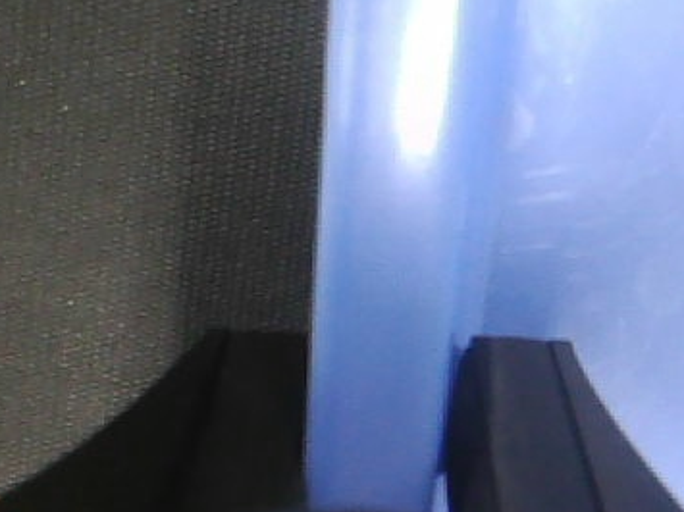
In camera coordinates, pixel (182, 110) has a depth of 0.192m.
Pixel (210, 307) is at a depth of 0.195m.
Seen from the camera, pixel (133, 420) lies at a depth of 0.088m.
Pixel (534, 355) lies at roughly 0.107m from the camera.
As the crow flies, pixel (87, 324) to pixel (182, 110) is 0.052m.
